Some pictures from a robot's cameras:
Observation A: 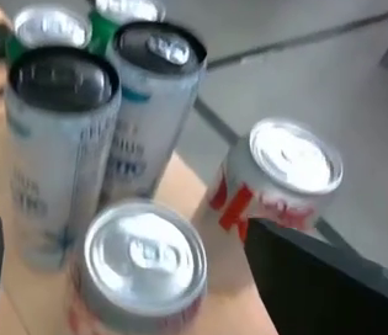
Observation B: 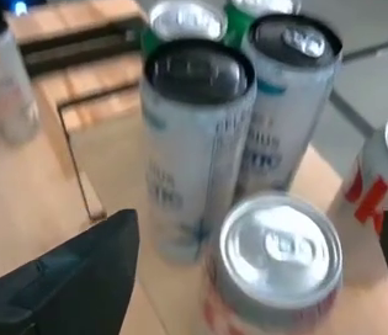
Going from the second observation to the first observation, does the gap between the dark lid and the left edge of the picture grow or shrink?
Shrink
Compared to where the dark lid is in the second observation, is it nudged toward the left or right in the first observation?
Left
